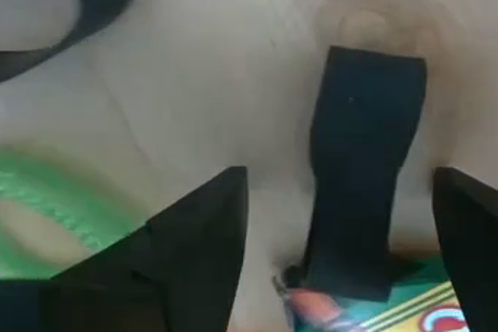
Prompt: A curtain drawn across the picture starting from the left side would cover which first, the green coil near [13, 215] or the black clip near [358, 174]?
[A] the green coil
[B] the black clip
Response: [A] the green coil

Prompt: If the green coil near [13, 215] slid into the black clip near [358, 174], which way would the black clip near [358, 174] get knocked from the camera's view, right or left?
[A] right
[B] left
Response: [A] right

